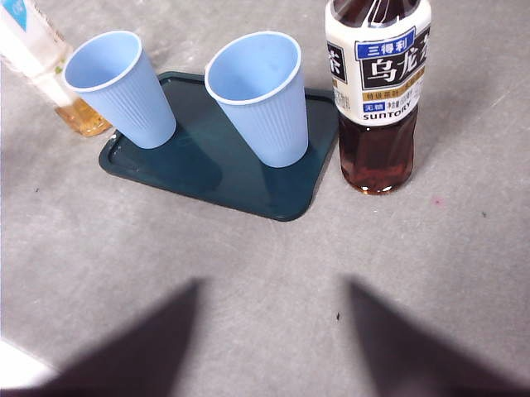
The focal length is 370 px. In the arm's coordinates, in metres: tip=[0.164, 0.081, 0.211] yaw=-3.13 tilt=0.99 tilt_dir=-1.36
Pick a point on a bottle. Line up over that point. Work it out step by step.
Bottle: pixel (378, 37)
Where the gripper would land: (346, 378)
Offset right in the picture: about 0.055 m
Offset up in the picture: about 0.145 m
Picture right, in the arm's axes = (cos(yaw), sin(yaw)) = (cos(-3.13), sin(-3.13)) = (-1.000, -0.012)
Picture up, in the arm's axes = (-sin(yaw), cos(yaw)) = (0.012, -1.000)
Move = offset right * picture right + offset up * picture up = 0.055 * (-1.000, -0.012) + 0.145 * (0.012, -1.000) = (-0.053, -0.146) m
New position = tip + move = (0.164, 0.081) + (-0.053, -0.146) = (0.111, -0.065) m
Distance to move = sqrt((-0.053)^2 + (-0.146)^2) = 0.155 m
Lined up before moving (within 0.02 m)? 0.155 >= 0.02, so no
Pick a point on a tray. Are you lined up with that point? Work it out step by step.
Tray: pixel (207, 163)
Where the gripper would land: (346, 378)
Offset right in the picture: about -0.125 m
Offset up in the picture: about 0.217 m
Picture right, in the arm's axes = (cos(yaw), sin(yaw)) = (cos(-3.13), sin(-3.13)) = (-1.000, -0.012)
Picture up, in the arm's axes = (-sin(yaw), cos(yaw)) = (0.012, -1.000)
Move = offset right * picture right + offset up * picture up = -0.125 * (-1.000, -0.012) + 0.217 * (0.012, -1.000) = (0.128, -0.215) m
New position = tip + move = (0.164, 0.081) + (0.128, -0.215) = (0.292, -0.134) m
Distance to move = sqrt(0.128^2 + (-0.215)^2) = 0.250 m
Lined up (within 0.02 m)? 0.250 >= 0.02, so no
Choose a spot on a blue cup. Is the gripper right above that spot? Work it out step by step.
Blue cup: pixel (109, 70)
Where the gripper would land: (346, 378)
Offset right in the picture: about -0.209 m
Offset up in the picture: about 0.295 m
Picture right, in the arm's axes = (cos(yaw), sin(yaw)) = (cos(-3.13), sin(-3.13)) = (-1.000, -0.012)
Picture up, in the arm's axes = (-sin(yaw), cos(yaw)) = (0.012, -1.000)
Move = offset right * picture right + offset up * picture up = -0.209 * (-1.000, -0.012) + 0.295 * (0.012, -1.000) = (0.213, -0.292) m
New position = tip + move = (0.164, 0.081) + (0.213, -0.292) = (0.377, -0.211) m
Distance to move = sqrt(0.213^2 + (-0.292)^2) = 0.361 m
Lined up (within 0.02 m)? 0.361 >= 0.02, so no
